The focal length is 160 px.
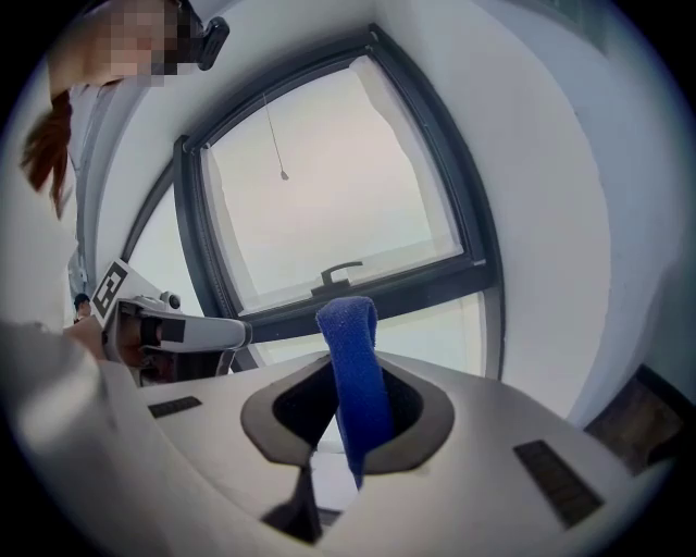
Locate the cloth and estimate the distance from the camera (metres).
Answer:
[353,359], 0.069 metres

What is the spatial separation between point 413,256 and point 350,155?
0.346 m

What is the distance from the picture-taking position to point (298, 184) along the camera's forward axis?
1.508ft

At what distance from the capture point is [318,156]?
43.3 centimetres

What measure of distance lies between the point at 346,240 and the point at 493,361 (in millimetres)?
592

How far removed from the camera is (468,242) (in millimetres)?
346

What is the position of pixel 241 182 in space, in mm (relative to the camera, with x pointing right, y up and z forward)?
(-394, 332, 489)

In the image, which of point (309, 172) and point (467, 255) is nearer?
point (467, 255)

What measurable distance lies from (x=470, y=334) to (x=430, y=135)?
0.593 metres

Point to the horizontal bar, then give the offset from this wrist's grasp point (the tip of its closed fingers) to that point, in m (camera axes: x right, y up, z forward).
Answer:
[414,285], offset (0.163, 0.023, 0.275)

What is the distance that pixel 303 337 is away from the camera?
1.741 feet

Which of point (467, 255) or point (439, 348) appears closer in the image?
point (467, 255)

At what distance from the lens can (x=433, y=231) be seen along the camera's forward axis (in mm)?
419

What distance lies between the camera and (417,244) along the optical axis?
0.436 metres

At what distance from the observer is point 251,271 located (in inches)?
21.46

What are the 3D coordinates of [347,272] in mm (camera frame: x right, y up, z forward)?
(-9, 3, 486)

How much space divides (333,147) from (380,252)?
1.145 feet

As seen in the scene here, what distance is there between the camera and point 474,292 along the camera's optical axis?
14.42 inches

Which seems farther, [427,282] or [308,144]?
[308,144]
